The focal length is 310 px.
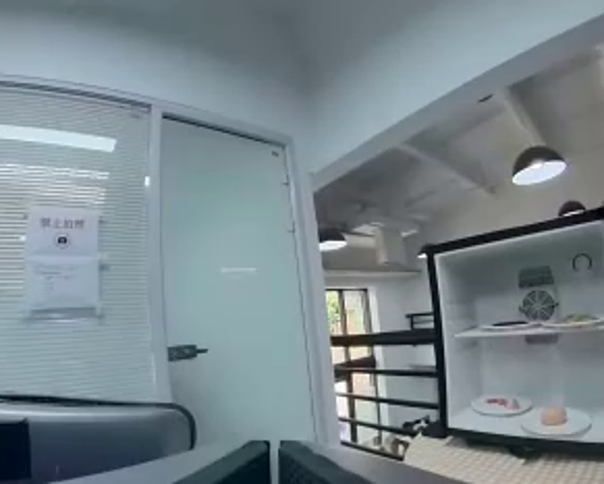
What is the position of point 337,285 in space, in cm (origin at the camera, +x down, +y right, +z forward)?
(66.7, 55.3, 483.4)

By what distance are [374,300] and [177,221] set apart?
4.19 metres

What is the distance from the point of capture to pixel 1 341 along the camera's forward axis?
36.76 inches

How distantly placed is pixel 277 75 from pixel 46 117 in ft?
5.52

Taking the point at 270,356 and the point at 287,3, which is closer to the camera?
the point at 270,356

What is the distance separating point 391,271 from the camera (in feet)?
18.21

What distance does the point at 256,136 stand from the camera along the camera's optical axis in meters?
2.11

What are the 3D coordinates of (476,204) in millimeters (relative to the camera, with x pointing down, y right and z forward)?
(-743, 3165, 5455)

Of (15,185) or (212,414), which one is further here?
(212,414)

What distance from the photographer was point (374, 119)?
196.5cm

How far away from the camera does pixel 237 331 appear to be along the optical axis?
1.66 metres

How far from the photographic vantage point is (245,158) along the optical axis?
6.686ft

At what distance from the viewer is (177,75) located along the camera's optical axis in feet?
6.06

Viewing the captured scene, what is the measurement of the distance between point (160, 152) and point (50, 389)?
4.371 ft

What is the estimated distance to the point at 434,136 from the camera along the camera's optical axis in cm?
427.4

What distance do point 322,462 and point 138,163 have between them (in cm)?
177.1

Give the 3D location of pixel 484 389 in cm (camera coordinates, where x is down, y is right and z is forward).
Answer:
(40.1, 53.0, 77.2)

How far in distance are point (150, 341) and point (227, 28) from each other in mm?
2341

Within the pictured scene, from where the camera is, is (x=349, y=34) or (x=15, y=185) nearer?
(x=15, y=185)

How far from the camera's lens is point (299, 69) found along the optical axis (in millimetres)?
2614

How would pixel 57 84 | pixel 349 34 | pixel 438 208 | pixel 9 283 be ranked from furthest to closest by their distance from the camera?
pixel 438 208 → pixel 349 34 → pixel 57 84 → pixel 9 283

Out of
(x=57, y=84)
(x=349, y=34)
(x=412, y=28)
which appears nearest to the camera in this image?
(x=57, y=84)

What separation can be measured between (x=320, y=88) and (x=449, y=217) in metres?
4.41
